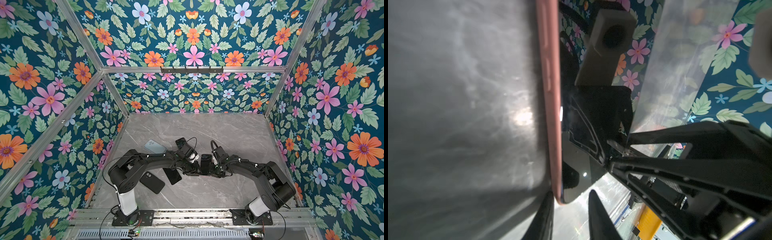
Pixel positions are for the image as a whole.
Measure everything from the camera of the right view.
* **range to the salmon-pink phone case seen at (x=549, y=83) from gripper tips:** 3.0 inches.
